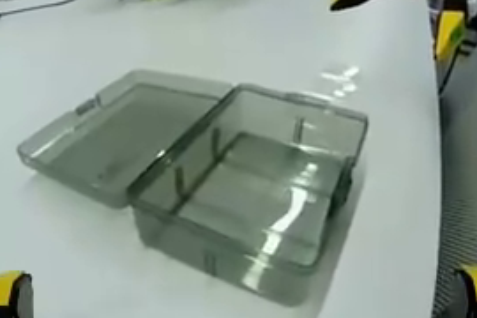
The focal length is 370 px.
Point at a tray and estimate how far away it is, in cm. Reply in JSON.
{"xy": [244, 195], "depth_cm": 27.2}
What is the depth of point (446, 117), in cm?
38.8
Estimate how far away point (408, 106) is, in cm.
40.1
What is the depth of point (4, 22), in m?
0.62
